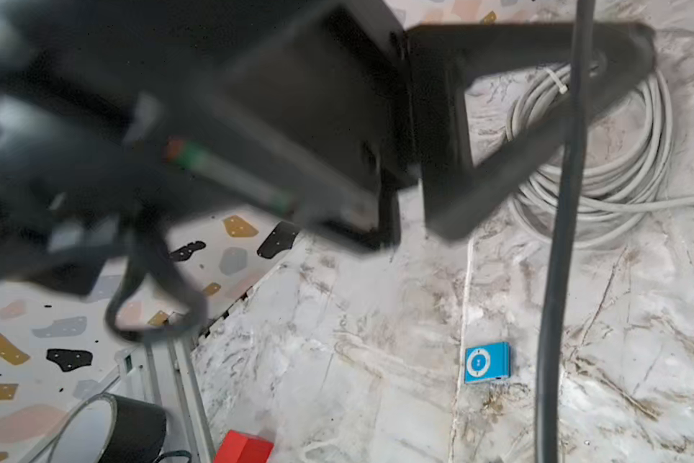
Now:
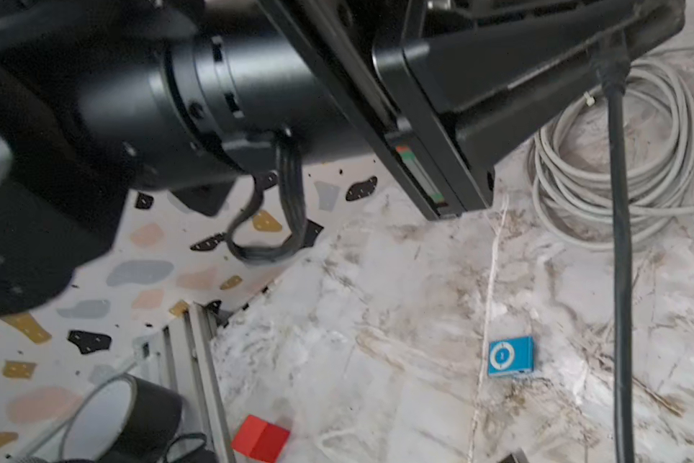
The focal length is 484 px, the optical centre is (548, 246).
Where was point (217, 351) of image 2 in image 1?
[199, 363]
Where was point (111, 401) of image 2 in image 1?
[93, 422]
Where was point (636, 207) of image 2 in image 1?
[609, 203]
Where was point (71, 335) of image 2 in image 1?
[50, 353]
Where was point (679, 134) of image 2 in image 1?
[652, 123]
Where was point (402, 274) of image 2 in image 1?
[378, 278]
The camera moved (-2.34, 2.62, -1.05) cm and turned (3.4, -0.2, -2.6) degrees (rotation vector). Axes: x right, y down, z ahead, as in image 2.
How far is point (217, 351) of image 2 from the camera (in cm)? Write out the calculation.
In image 1: (199, 363)
Lens distortion: small, but non-square pixels can throw off triangulation
Estimated depth ~ 56.0 cm
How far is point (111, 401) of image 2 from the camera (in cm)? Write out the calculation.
In image 1: (93, 422)
Lens distortion: small, but non-square pixels can throw off triangulation
Estimated depth ~ 49.1 cm
